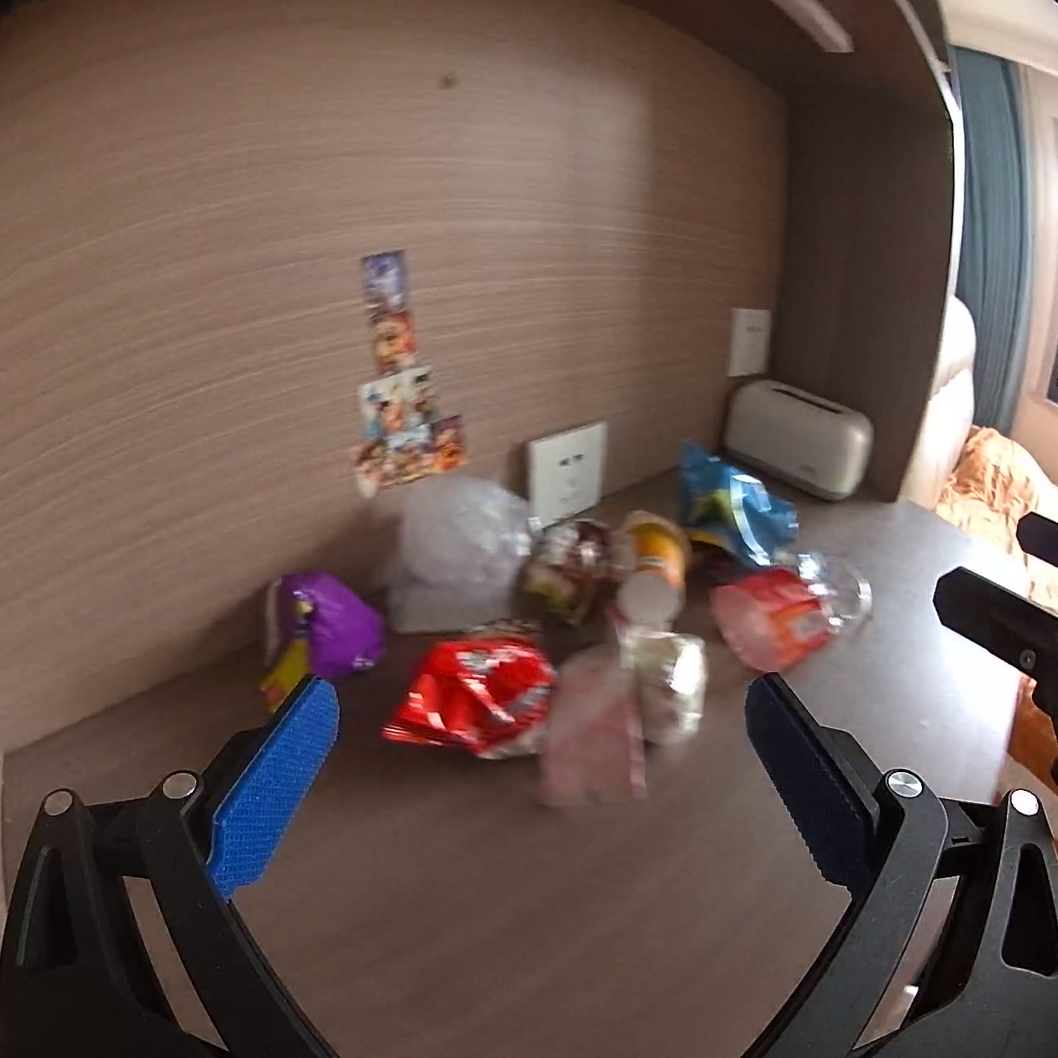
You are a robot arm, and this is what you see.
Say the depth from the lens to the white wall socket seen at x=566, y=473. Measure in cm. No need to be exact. Estimated at 43 centimeters.
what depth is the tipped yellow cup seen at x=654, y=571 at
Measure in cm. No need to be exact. Maybe 29 centimeters.
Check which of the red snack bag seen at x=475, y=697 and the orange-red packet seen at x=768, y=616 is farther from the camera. It's the orange-red packet.
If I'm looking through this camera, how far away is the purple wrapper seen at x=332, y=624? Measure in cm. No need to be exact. 25 centimeters or so.
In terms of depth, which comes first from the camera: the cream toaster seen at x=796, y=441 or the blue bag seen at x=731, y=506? The blue bag sits closer.
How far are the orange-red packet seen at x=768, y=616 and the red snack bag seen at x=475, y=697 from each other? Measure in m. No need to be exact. Best guess: 0.19 meters.
